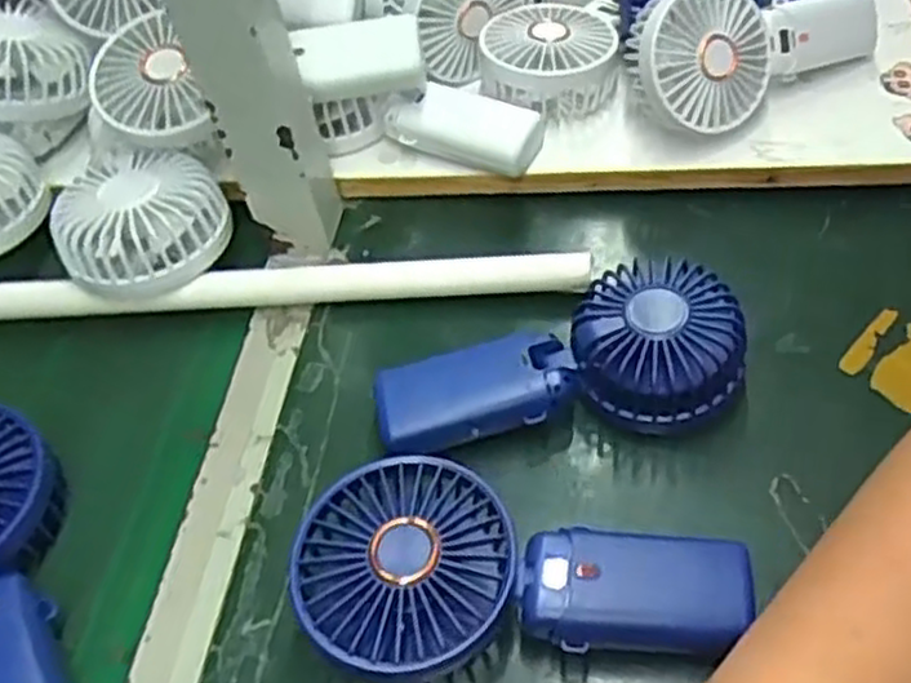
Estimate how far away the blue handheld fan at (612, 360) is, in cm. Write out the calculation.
Edges: (375, 378), (746, 348)
True size ≈ 18.7 cm
Size in the image = √((746 − 375)² + (378 − 348)²) = 372 px
Focal length ≈ 910 px
Depth = focal length × true size ÷ size in the image = 910 × 18.7 ÷ 372 = 45.7 cm
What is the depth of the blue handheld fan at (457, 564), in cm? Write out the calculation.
Edges: (290, 579), (747, 549)
True size ≈ 19.2 cm
Size in the image = √((747 − 290)² + (579 − 549)²) = 458 px
Depth = focal length × true size ÷ size in the image = 910 × 19.2 ÷ 458 = 38.1 cm
